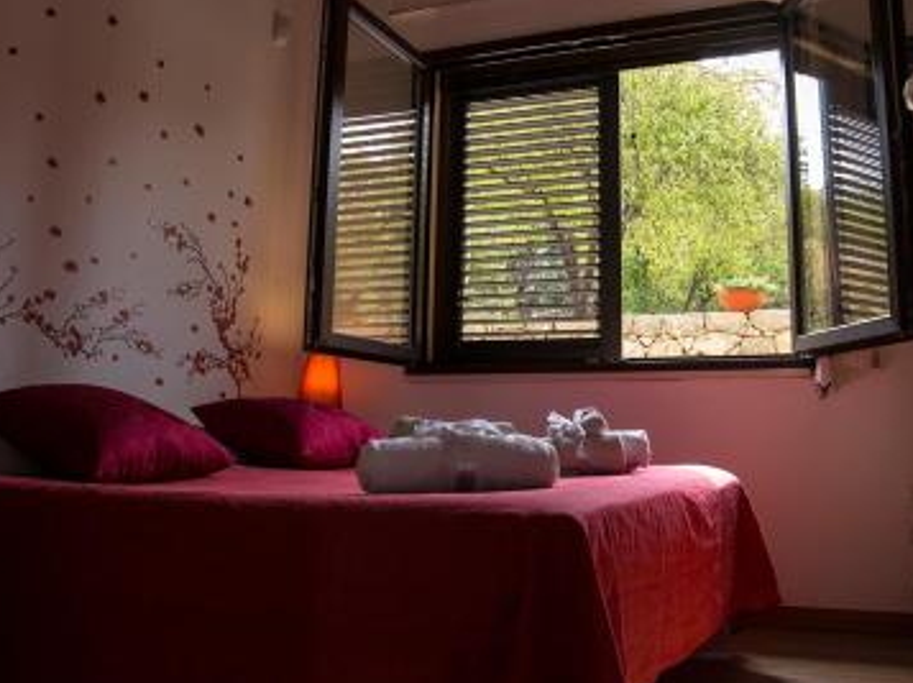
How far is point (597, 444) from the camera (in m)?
2.262
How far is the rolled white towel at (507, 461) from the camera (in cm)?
169.7
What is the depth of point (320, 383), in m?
3.658
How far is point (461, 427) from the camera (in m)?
1.849
